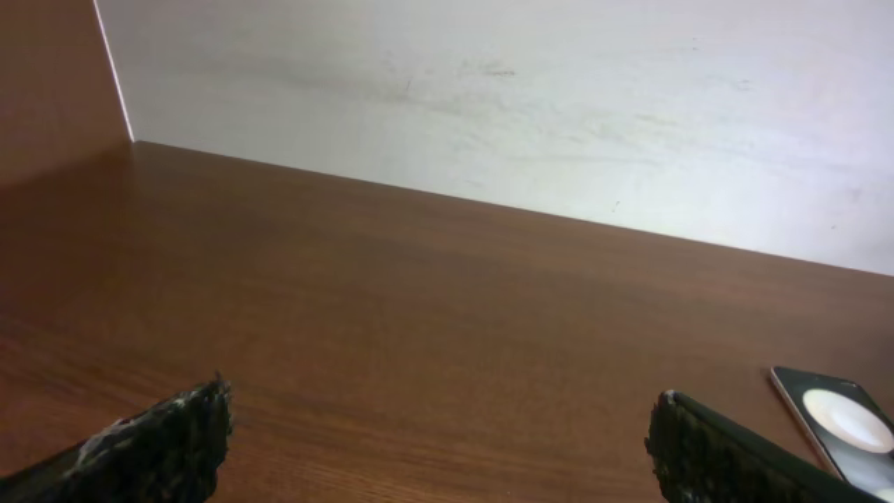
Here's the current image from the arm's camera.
The gripper's remaining advance to be level with the phone at (845, 424) is 17.7 centimetres.
To line up with the phone at (845, 424), the gripper must shift right.
